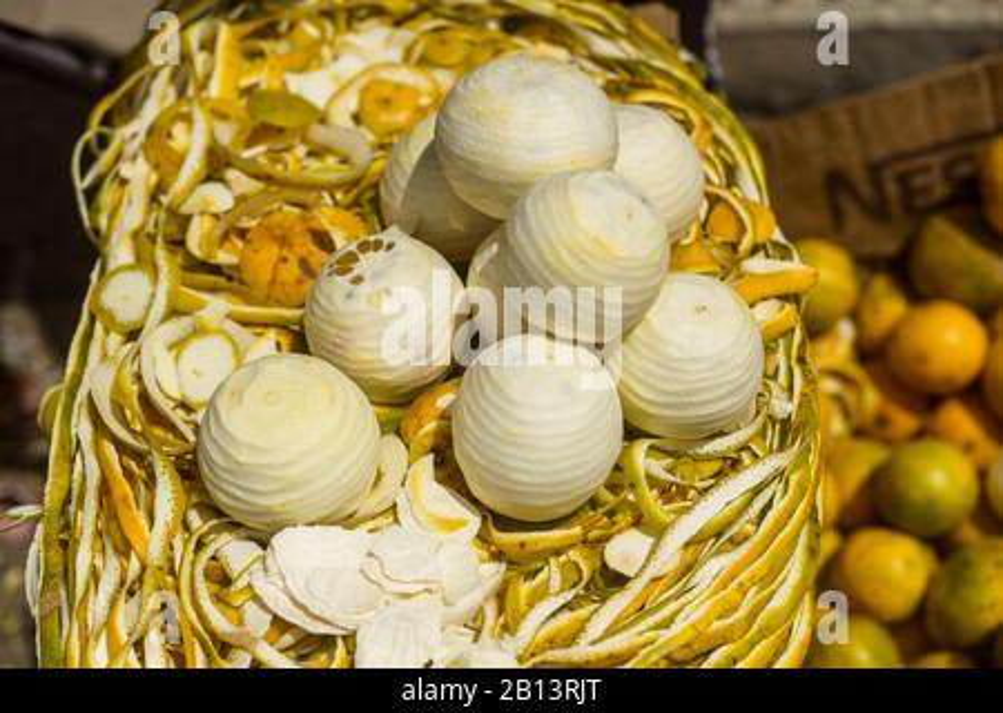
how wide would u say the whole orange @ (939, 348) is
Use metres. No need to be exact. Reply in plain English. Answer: The whole orange @ (939, 348) has a width of 0.07 m.
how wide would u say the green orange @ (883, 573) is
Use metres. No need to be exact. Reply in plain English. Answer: The green orange @ (883, 573) has a width of 0.06 m.
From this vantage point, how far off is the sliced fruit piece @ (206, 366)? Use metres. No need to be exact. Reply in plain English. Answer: In this image, the depth of the sliced fruit piece @ (206, 366) is roughly 1.00 m.
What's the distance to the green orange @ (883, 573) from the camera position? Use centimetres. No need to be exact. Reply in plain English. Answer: The distance from the camera to the green orange @ (883, 573) is 121 cm.
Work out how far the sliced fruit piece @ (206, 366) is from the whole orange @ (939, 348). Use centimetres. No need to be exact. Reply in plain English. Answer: A string stretched from the sliced fruit piece @ (206, 366) to the whole orange @ (939, 348) would measure 55 cm.
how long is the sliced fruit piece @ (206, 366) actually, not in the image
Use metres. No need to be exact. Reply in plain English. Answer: The maximum extent of the sliced fruit piece @ (206, 366) is roughly 0.04 m.
